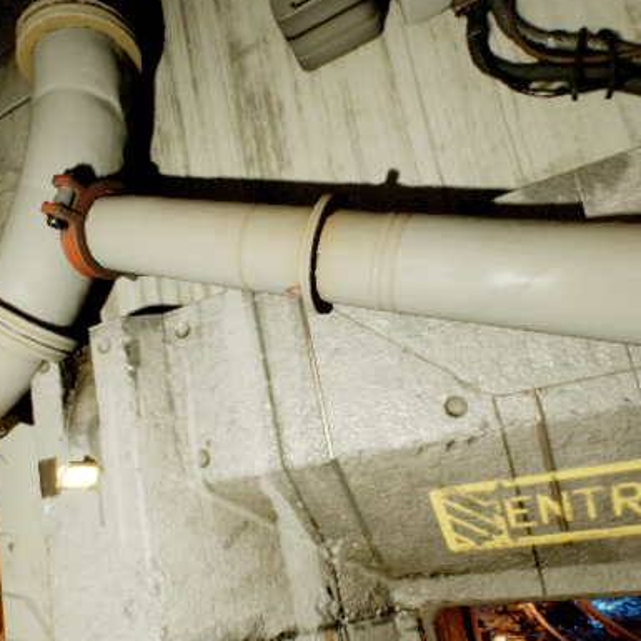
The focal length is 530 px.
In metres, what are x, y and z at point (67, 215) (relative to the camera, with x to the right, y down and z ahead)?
(-1.14, -0.47, 2.33)

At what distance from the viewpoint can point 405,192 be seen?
8.64 ft

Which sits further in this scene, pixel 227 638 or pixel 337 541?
pixel 337 541

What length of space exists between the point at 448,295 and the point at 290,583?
57.5 inches

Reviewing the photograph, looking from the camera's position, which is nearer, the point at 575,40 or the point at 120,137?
the point at 575,40

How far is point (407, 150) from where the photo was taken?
2.67 meters

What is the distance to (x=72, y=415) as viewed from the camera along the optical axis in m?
2.51

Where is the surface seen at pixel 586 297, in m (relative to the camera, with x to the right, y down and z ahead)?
(0.77, -0.05, 1.73)

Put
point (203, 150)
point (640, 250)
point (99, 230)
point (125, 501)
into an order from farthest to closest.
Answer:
point (203, 150)
point (99, 230)
point (125, 501)
point (640, 250)

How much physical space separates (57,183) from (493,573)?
261 centimetres

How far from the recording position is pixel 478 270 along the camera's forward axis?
6.01ft

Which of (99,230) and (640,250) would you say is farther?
(99,230)

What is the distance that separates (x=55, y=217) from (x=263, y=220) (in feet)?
3.17

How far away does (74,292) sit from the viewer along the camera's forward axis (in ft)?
8.39

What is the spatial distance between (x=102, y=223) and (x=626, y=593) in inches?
109

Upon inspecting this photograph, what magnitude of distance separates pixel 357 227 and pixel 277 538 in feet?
4.67

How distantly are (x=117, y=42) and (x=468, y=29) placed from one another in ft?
5.58

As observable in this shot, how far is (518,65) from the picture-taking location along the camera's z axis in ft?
8.36

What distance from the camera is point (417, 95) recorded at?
2721mm

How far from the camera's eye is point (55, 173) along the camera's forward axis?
248cm

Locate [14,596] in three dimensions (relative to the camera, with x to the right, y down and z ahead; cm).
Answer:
(-186, 168, 283)

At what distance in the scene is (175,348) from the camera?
2.50m

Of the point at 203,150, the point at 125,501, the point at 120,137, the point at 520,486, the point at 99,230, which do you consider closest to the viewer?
the point at 520,486
